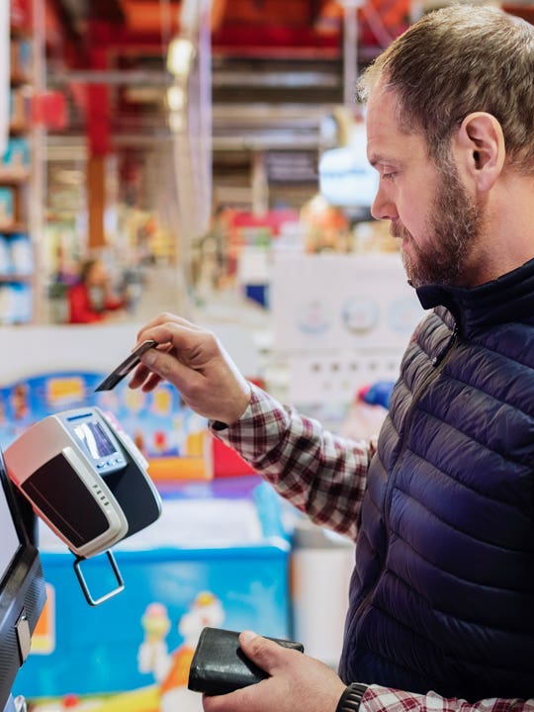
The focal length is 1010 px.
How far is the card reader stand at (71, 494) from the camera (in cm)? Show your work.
Edge pixels: (26, 430), (123, 588)
Real size ~ 25.7 cm
Apparent size = sqrt((123 - 26)**2 + (588 - 430)**2) = 185 px
Distance from the camera = focal length * real size / apparent size = 1010 * 25.7 / 185 = 140.3 cm
